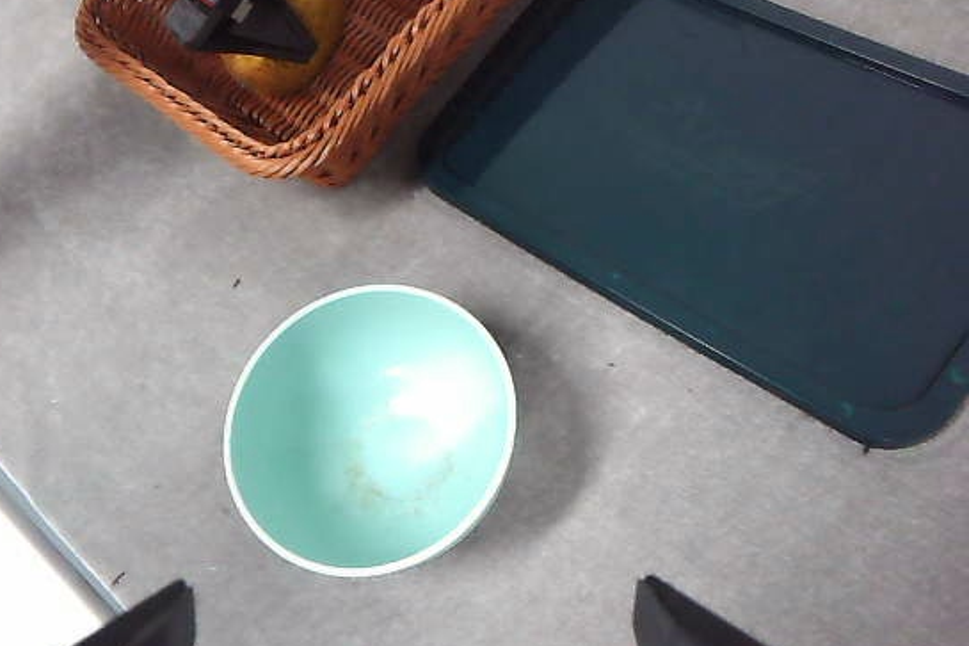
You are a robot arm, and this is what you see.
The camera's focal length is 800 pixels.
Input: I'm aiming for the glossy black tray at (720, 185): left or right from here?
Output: right
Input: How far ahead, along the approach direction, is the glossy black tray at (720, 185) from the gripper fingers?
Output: 26.9 centimetres
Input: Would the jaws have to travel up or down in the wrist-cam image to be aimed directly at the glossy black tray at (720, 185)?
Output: up
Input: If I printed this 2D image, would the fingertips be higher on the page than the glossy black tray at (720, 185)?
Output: no
